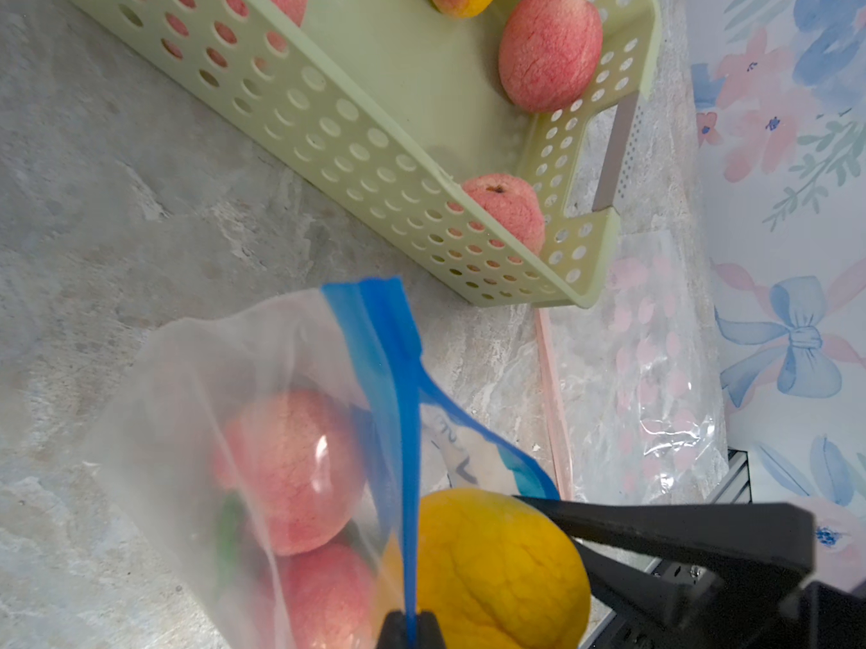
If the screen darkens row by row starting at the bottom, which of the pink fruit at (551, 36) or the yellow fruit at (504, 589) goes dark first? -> the yellow fruit
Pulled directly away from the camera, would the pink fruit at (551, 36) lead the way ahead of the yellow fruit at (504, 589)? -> yes
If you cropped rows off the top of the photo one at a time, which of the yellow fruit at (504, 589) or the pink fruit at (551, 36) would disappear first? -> the pink fruit
